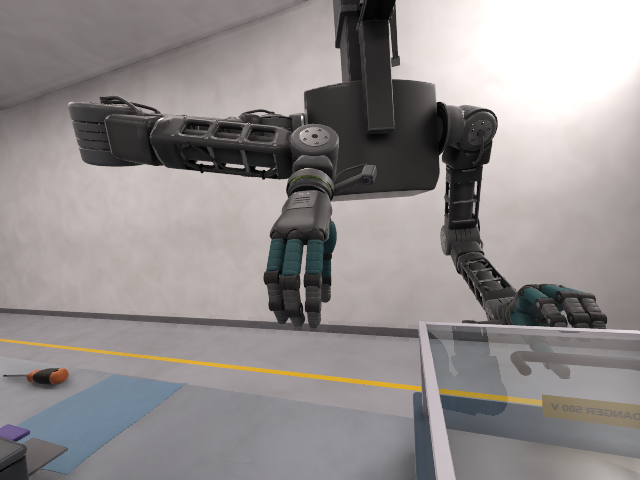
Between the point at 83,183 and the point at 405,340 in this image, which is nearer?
the point at 405,340

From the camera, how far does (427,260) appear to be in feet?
7.652

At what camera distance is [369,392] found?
1671 mm

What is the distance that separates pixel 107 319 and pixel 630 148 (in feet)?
18.641

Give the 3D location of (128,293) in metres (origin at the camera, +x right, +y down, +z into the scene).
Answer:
(-2.533, 0.708, 3.502)

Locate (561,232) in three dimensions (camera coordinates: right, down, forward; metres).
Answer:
(1.845, -0.057, 2.023)

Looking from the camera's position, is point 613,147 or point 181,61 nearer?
point 613,147

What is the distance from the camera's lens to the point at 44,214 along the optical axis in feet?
12.887

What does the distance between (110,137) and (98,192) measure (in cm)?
412.6

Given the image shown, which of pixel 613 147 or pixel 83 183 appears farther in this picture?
pixel 83 183

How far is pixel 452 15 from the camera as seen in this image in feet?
7.038

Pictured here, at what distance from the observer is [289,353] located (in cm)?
227.0

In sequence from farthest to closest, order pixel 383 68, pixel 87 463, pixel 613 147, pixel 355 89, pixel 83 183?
pixel 83 183, pixel 613 147, pixel 355 89, pixel 383 68, pixel 87 463

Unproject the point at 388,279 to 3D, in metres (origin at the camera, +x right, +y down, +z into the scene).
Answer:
(0.633, 0.365, 2.448)

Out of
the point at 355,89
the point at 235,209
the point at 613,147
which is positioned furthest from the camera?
the point at 235,209

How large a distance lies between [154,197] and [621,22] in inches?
175.90

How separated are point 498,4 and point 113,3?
3.273 metres

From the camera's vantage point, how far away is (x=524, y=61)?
2.020 meters

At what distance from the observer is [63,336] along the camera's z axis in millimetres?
3088

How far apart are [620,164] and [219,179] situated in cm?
342.9

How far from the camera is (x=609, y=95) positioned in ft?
6.177

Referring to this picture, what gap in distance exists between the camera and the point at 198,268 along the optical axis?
311.6cm

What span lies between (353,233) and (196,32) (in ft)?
8.832
